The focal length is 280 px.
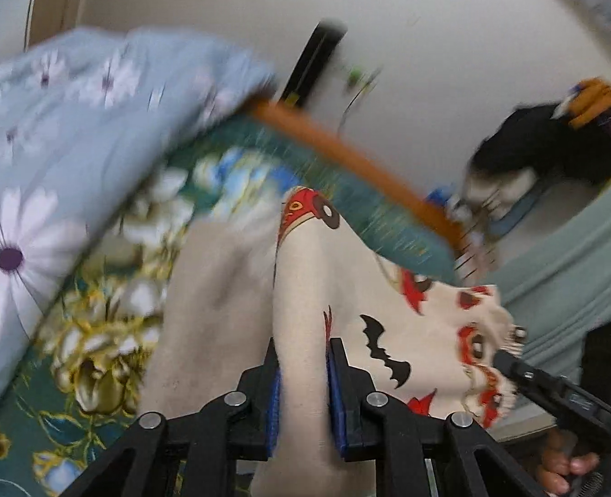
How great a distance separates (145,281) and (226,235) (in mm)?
163

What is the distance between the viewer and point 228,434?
58mm

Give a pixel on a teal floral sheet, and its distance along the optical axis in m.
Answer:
[83,361], 0.212 m

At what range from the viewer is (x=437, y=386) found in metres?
0.15

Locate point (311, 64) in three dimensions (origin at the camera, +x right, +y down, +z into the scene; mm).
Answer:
(31, -892, 1151)

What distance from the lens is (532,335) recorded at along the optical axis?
790mm

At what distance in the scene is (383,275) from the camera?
0.614 ft

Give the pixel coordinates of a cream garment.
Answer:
(311, 288)

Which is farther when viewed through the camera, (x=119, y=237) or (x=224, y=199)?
(x=224, y=199)

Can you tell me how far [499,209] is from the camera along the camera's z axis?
4.325 ft

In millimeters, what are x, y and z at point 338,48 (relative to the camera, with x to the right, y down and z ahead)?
(175, -1035, 1178)

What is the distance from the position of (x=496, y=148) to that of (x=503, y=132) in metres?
0.11

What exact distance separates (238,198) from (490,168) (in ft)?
4.56

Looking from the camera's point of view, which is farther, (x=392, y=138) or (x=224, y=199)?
(x=392, y=138)

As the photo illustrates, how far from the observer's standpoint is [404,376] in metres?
0.15

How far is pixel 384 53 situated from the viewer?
1135mm

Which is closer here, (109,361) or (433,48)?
(109,361)

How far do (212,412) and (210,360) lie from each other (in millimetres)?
98

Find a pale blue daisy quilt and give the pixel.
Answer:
(24, 169)

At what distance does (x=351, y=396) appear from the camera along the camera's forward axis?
73mm
